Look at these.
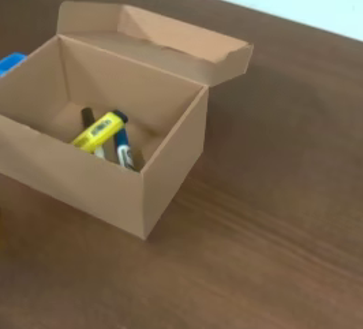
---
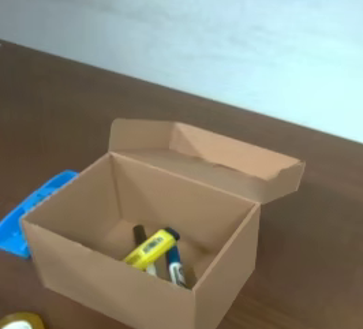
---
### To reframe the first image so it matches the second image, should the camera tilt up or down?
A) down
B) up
B)

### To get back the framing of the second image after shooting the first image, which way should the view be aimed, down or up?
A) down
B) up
B)

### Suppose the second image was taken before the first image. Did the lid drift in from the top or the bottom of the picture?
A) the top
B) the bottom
B)

